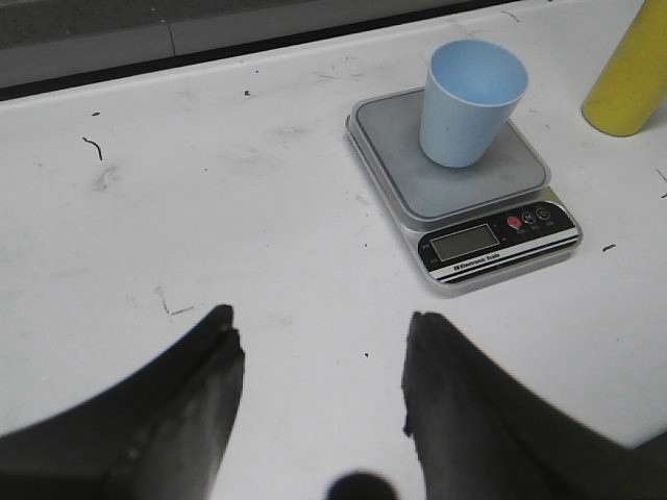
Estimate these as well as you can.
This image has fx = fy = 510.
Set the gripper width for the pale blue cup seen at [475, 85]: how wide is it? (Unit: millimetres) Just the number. 67
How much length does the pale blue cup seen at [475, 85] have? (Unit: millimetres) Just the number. 101
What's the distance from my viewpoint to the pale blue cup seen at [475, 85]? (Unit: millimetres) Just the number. 427
